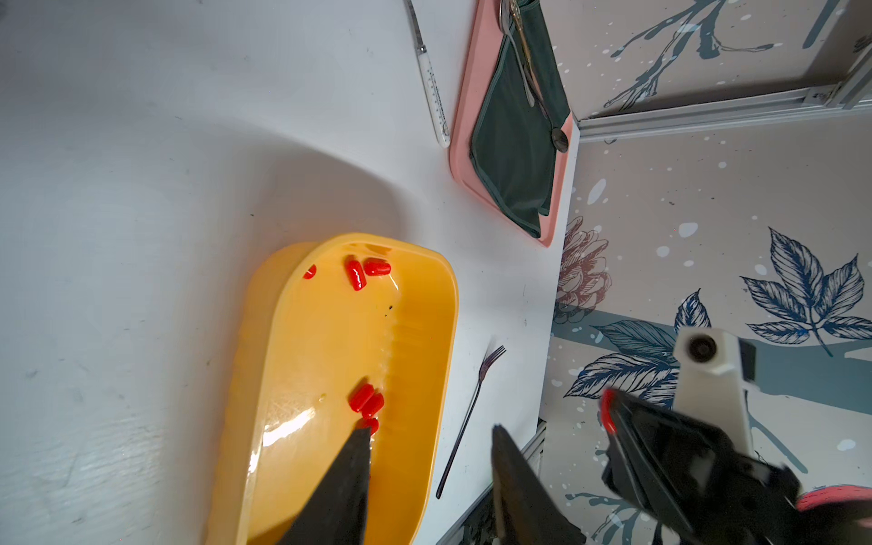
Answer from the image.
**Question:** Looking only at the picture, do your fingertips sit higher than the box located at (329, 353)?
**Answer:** no

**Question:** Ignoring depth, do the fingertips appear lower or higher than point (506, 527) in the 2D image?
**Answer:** higher

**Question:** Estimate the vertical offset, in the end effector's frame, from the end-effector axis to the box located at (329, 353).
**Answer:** 80mm down

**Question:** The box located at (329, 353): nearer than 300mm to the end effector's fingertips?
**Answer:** yes

